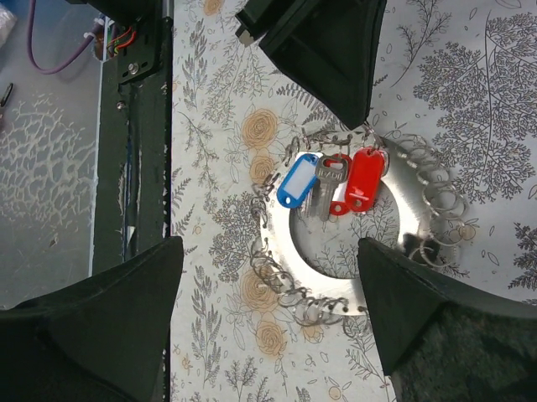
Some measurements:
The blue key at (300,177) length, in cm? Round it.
5cm
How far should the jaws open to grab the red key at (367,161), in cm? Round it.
2cm
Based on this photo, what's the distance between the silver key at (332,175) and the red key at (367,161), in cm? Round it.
3cm
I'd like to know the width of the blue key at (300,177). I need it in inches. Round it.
1in
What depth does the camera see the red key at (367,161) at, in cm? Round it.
24cm
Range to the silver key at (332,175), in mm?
253mm
